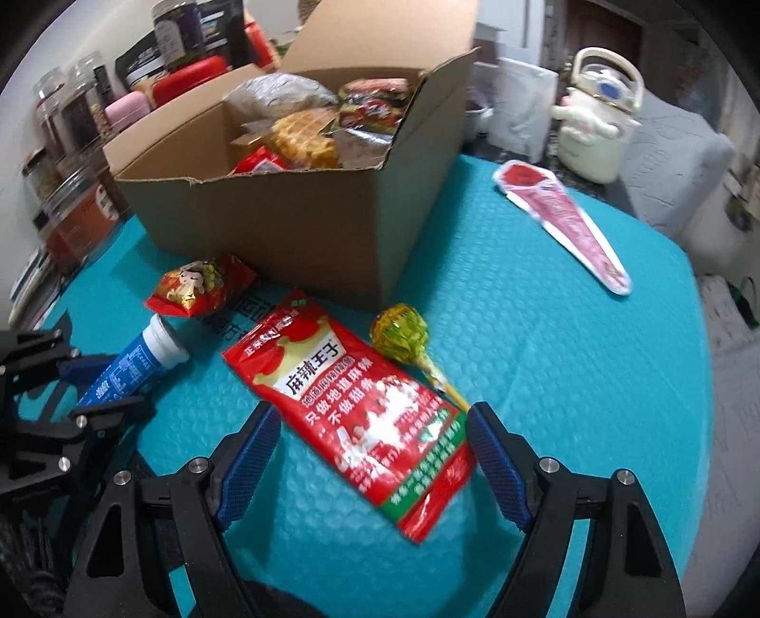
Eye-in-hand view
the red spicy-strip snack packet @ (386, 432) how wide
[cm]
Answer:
Just about 5.2 cm.
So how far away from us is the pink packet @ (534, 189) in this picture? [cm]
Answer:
It's about 20.7 cm away.
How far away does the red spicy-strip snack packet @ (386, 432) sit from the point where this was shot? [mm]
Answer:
About 115 mm from the camera.
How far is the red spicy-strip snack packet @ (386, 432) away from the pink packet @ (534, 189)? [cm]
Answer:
I'd say 22.9 cm.
